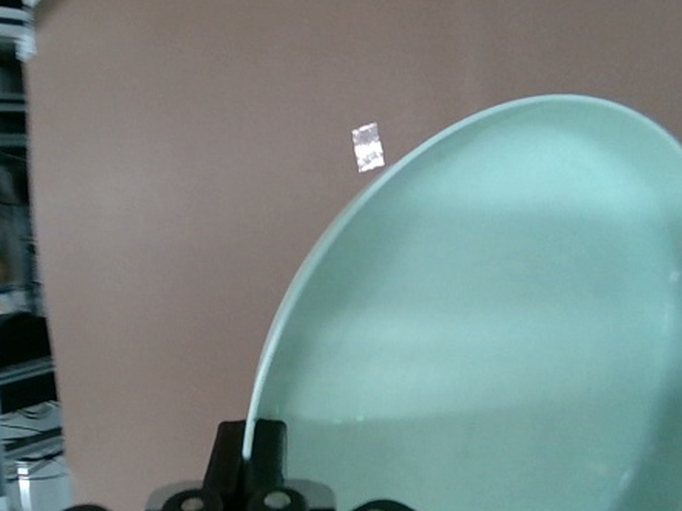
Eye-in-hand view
Question: how far away is the surface at <197, 30> from the camera in this shot
Answer: Approx. 53.2 centimetres

Question: What's the distance from my viewpoint to the surface at <481, 116>?
Answer: Approx. 15.4 centimetres

Question: Does the camera see the surface at <307, 473> from a shorter distance than the surface at <8, 36>?
Answer: Yes

Question: How far back from the lens is the surface at <655, 223>?
Answer: Approx. 19.1 centimetres

Question: closer one? the surface at <245, 271> / the surface at <482, 480>
Answer: The surface at <482, 480>

Question: How far from the surface at <307, 473> is the surface at <8, 36>?
Answer: Approx. 93.2 centimetres

Question: Based on this photo, what's the distance between the surface at <197, 30> and the surface at <482, 480>?
Answer: Approx. 47.4 centimetres

